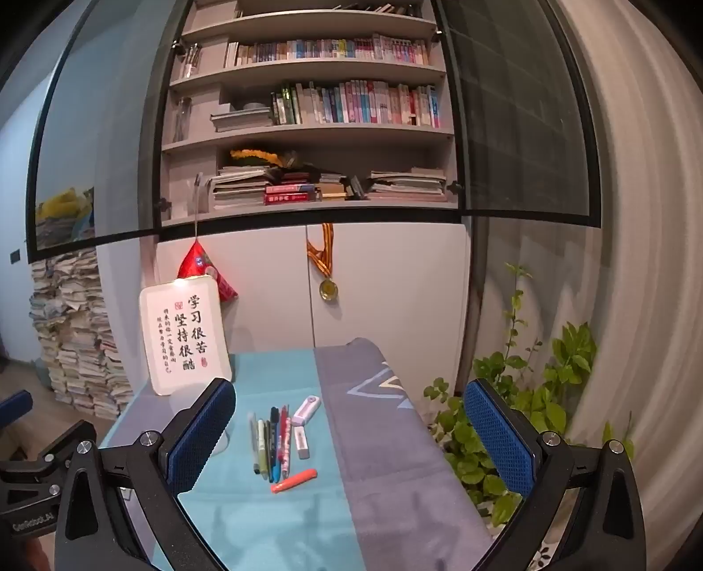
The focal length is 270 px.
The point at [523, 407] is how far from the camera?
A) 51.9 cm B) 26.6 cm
A)
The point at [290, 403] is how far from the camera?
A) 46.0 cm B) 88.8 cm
A)
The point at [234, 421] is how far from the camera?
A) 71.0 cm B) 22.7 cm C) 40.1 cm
C)
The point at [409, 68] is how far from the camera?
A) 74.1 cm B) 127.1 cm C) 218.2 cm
A)
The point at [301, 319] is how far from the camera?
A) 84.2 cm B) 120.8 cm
A)
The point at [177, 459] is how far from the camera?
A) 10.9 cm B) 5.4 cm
B)
